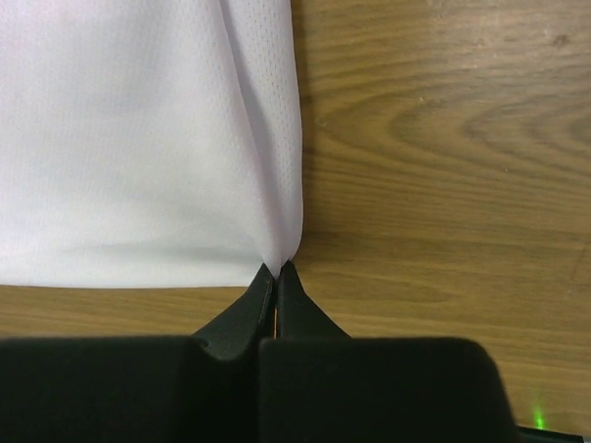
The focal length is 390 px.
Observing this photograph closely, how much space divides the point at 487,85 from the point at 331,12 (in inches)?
1.73

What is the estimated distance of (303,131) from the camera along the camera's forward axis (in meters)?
0.12

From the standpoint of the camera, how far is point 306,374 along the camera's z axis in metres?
0.03

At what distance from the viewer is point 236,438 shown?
60mm

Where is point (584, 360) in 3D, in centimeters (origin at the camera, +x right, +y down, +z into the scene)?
(12.7, 6.1, 16.7)

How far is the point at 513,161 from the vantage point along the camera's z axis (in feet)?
0.36

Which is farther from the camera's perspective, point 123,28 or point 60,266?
point 60,266

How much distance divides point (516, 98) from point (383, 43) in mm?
37

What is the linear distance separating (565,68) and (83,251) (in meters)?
0.17

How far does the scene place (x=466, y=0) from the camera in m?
0.09

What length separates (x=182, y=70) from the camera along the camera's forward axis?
101 mm

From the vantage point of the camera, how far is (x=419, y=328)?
0.17 m

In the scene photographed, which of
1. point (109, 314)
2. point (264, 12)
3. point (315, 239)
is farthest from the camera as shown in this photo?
point (109, 314)

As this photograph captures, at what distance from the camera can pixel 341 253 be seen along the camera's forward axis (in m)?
0.15

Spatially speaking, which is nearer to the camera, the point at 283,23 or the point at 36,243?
the point at 283,23

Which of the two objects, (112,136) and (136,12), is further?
(112,136)

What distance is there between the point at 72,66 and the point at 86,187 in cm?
4.4

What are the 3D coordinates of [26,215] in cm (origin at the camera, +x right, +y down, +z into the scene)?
(-10.3, -0.2, 14.6)

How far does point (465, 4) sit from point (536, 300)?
0.11m

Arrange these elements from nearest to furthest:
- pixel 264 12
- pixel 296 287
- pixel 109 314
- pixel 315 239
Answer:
pixel 264 12, pixel 296 287, pixel 315 239, pixel 109 314

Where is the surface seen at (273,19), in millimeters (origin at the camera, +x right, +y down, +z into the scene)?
(-5, -49, 93)

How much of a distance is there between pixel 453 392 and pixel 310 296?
14.1cm

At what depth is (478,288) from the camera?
5.84 inches
